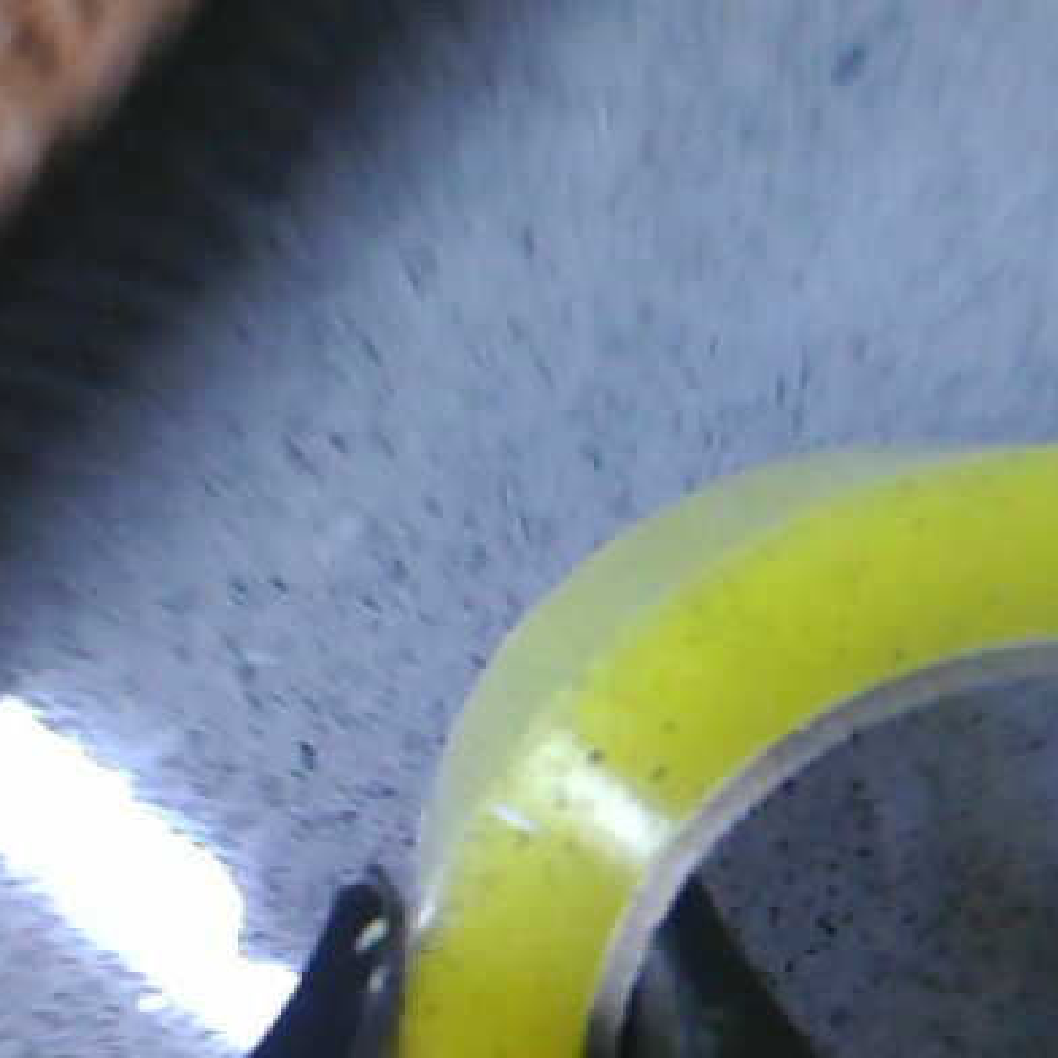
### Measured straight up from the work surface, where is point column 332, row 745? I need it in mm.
0

